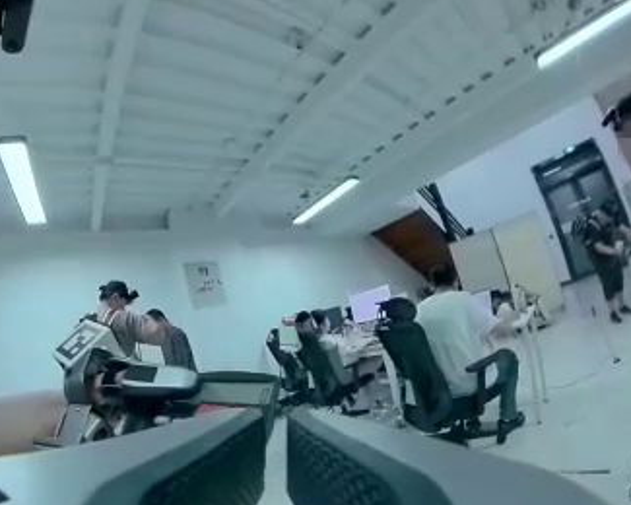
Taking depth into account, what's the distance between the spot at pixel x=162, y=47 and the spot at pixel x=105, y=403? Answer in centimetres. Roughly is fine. 208 cm.
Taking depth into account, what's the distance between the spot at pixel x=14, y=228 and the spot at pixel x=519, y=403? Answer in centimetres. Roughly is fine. 533 cm.
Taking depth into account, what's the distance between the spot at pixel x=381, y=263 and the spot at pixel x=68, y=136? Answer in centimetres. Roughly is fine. 548 cm.
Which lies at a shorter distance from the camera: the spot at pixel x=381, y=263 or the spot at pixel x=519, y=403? The spot at pixel x=519, y=403.
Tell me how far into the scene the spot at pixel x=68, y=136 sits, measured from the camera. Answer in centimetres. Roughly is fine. 179 cm.
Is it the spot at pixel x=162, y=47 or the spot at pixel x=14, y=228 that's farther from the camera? The spot at pixel x=14, y=228.
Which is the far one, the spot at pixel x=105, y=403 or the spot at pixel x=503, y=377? The spot at pixel x=503, y=377.
